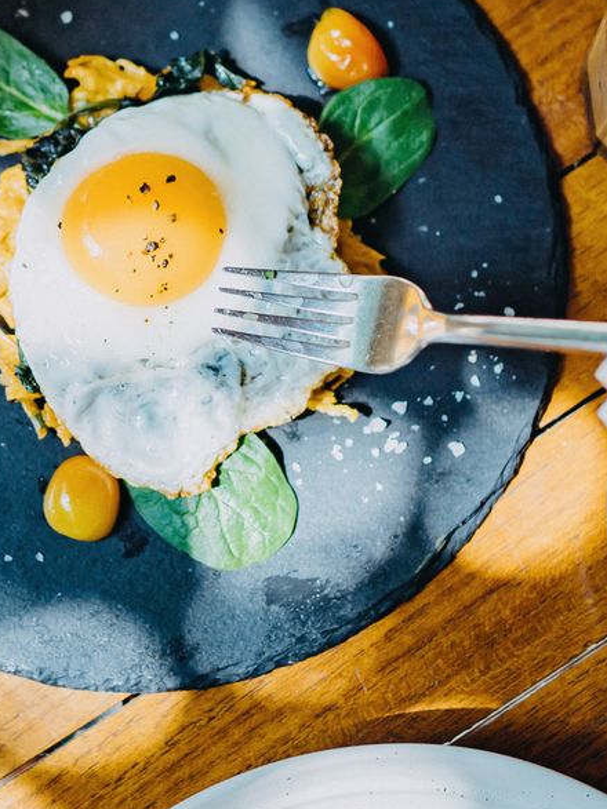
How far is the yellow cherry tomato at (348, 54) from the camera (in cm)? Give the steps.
Endpoints: (340, 8), (340, 91)
Actual size ≈ 2.5 cm
Size in the image = 91 − 8 = 83 px
Focal length ≈ 1790 px
Depth = focal length × actual size ÷ size in the image = 1790 × 2.5 ÷ 83 = 53.9 cm
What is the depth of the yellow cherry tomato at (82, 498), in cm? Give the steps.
Endpoints: (82, 455), (82, 542)
Actual size ≈ 2.6 cm
Size in the image = 542 − 455 = 87 px
Depth = focal length × actual size ÷ size in the image = 1790 × 2.6 ÷ 87 = 53.5 cm
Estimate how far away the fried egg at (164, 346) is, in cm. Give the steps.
Endpoints: (174, 95), (174, 496)
Actual size ≈ 11.7 cm
Size in the image = 496 − 95 = 401 px
Depth = focal length × actual size ÷ size in the image = 1790 × 11.7 ÷ 401 = 52.2 cm
